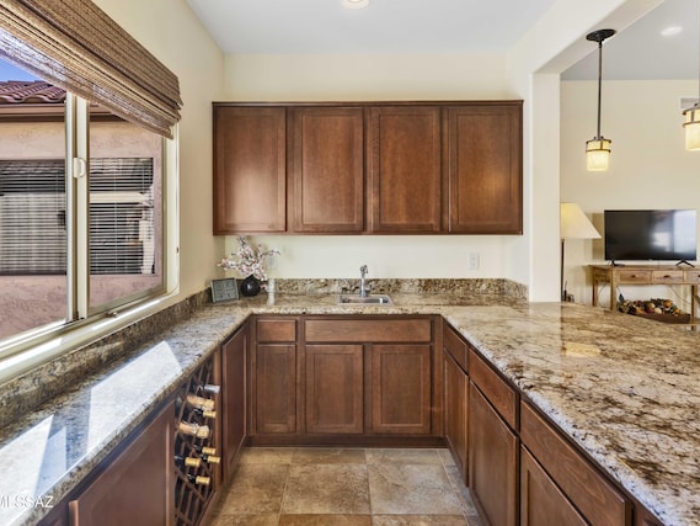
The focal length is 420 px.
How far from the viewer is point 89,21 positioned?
55.7 inches

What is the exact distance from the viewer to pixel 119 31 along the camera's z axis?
1.63 m

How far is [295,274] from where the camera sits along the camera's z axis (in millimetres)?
3303

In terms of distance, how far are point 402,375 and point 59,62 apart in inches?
90.2

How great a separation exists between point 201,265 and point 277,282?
0.67 metres

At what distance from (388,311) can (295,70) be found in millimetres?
1976

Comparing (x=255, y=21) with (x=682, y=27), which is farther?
(x=682, y=27)

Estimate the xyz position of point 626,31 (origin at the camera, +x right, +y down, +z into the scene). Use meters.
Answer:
(2.07, -1.73, 3.23)

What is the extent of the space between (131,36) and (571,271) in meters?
4.36

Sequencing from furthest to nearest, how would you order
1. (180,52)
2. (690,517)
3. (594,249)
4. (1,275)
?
(594,249) > (180,52) > (1,275) > (690,517)

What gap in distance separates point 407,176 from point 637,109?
3.22 metres

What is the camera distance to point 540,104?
111 inches

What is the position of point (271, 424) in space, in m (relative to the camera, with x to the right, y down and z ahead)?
(-0.50, 1.03, 2.68)

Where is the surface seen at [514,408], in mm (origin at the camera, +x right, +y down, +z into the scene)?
(575, 507, 1493)

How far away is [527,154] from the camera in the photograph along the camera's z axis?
2.89 metres

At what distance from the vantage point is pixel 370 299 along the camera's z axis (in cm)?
313

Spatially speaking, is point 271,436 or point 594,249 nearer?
point 271,436

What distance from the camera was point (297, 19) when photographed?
2.69 m

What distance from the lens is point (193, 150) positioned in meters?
2.61

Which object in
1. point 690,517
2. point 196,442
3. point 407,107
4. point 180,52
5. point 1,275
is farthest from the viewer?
point 407,107

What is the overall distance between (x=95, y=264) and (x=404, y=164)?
2.01 metres

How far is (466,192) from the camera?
2.97m

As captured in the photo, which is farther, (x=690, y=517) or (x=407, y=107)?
(x=407, y=107)
